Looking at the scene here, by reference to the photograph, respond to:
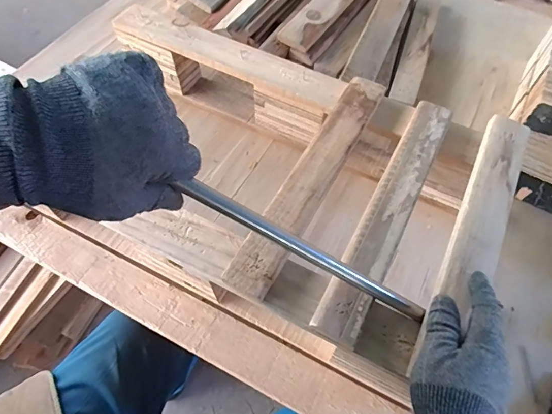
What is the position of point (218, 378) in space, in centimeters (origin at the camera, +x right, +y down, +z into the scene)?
(-15.0, 45.4, 102.9)

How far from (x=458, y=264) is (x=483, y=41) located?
25.83 inches

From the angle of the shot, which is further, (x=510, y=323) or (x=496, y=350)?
(x=510, y=323)

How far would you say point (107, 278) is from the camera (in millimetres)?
528

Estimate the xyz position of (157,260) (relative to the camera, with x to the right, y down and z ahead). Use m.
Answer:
(-0.143, 0.065, 0.475)

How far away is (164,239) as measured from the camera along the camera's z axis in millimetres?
445

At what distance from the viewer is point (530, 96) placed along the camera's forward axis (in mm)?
626

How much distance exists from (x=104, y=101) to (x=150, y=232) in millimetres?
228

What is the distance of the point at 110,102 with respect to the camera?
25.0 centimetres

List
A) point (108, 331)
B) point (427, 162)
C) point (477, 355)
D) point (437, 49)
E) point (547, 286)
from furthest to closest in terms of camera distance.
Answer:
point (437, 49) → point (108, 331) → point (547, 286) → point (427, 162) → point (477, 355)

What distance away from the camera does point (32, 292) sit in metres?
1.024

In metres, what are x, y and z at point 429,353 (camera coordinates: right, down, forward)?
(0.132, 0.126, 0.323)

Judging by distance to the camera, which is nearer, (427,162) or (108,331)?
(427,162)

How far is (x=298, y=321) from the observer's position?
397mm

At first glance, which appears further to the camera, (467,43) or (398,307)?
(467,43)

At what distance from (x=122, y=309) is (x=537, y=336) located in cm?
54.5

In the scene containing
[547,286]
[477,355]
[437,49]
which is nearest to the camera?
[477,355]

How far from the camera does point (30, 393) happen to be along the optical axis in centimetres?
53.2

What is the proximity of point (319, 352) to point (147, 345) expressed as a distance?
269 mm

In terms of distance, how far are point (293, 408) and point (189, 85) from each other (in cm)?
55.0

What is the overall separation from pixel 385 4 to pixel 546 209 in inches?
20.01

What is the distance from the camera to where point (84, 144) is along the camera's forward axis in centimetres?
24.2

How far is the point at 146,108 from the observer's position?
0.258 meters
